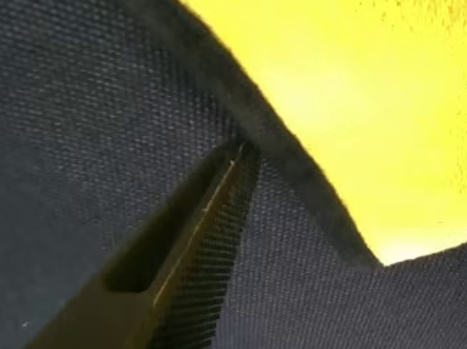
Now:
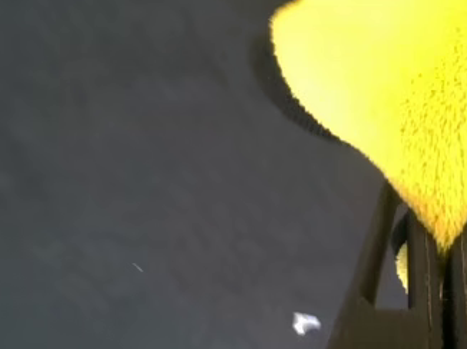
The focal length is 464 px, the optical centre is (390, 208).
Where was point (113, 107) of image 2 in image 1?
hidden
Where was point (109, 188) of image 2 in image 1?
hidden
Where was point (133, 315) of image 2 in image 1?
out of view
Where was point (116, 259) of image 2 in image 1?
out of view
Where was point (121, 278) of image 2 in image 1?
out of view
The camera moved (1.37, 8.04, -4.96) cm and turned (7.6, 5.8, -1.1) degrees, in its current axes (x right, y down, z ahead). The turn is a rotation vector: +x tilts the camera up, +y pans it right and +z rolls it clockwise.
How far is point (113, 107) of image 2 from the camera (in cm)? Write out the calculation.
Same point in image 1: hidden, so can't triangulate
Depth ≈ 19.4 cm
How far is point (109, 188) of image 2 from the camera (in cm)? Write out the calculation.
Same point in image 1: hidden, so can't triangulate
Depth ≈ 21.4 cm
